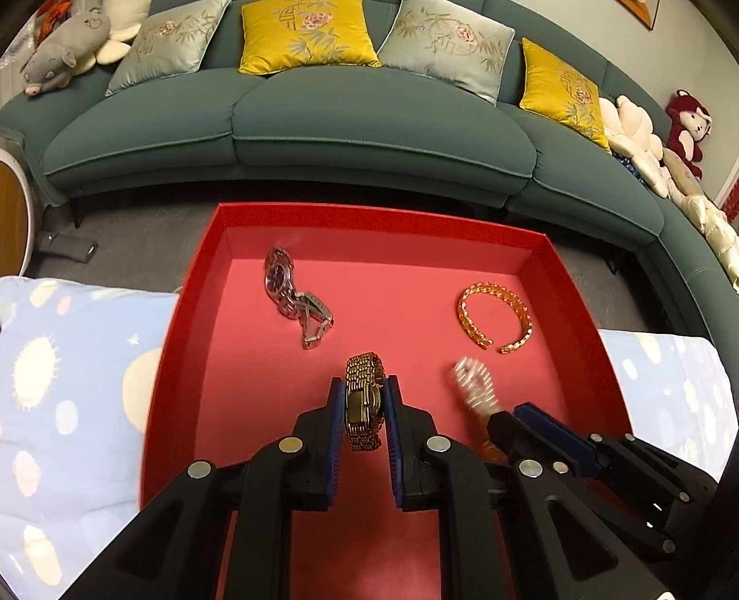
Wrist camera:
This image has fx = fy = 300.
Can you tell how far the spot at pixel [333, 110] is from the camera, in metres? 0.52
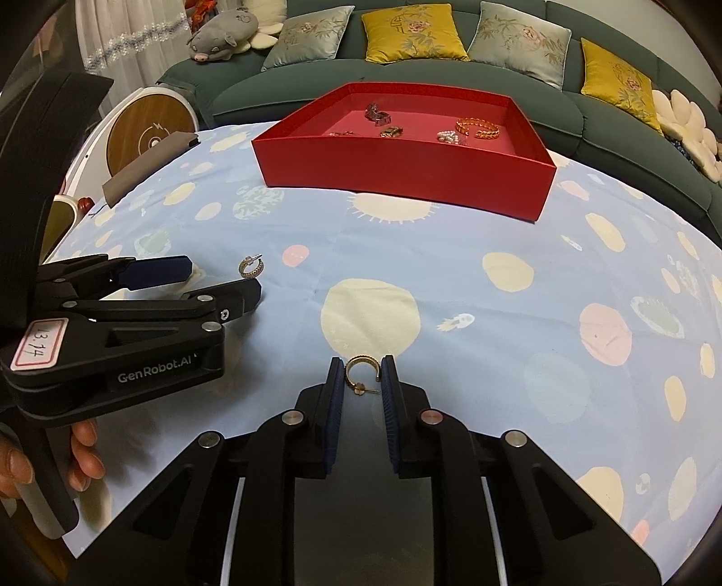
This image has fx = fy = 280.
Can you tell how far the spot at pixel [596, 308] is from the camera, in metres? 0.13
